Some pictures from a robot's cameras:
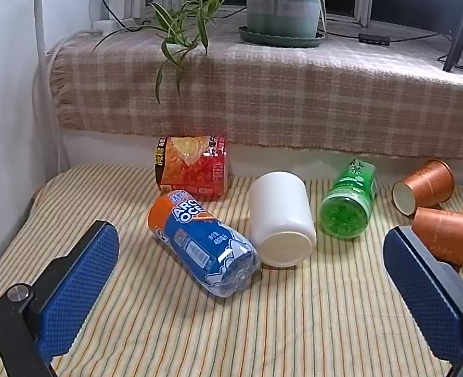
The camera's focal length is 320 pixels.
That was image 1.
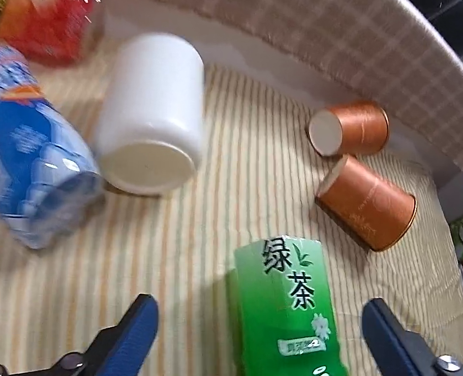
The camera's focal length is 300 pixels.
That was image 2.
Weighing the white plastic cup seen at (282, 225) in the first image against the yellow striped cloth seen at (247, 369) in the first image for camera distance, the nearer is the yellow striped cloth.
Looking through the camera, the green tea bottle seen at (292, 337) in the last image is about 5.3 inches away.
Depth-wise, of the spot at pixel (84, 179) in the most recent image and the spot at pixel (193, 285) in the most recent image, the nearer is the spot at pixel (84, 179) in the most recent image.
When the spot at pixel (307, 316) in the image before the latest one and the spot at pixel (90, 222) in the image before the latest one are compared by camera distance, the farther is the spot at pixel (90, 222) in the image before the latest one.
